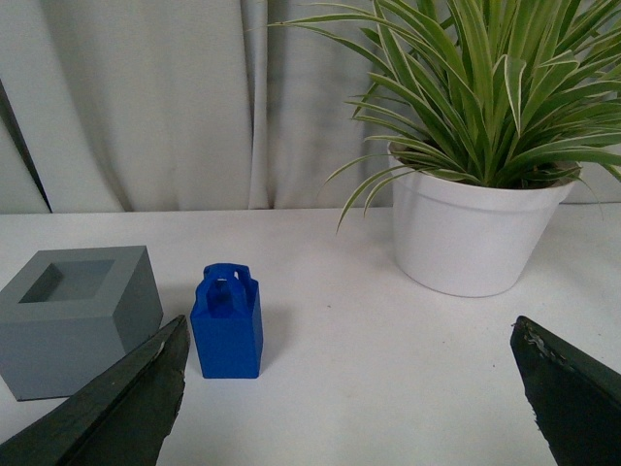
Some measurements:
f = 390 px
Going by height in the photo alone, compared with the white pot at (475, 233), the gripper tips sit lower.
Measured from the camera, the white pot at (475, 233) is 360 mm away.
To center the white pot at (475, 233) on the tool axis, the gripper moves 145 mm to the right and 107 mm down.
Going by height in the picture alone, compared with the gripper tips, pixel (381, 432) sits lower.
